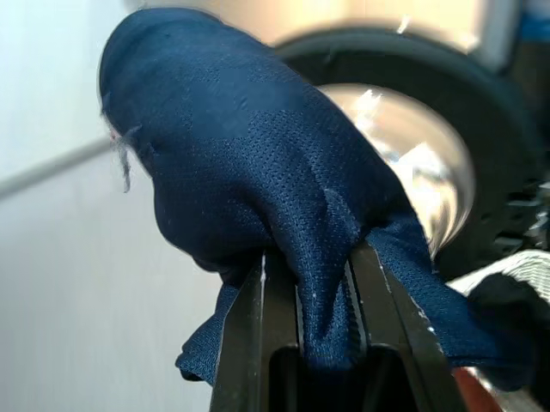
Straight-line distance, the surface at (20, 154) to the surface at (268, 290): one hundred seventy-eight centimetres.
The depth of the surface at (16, 130) is one hundred forty centimetres.
Of the surface at (420, 193) and the surface at (34, 23), the one farther from the camera is the surface at (34, 23).
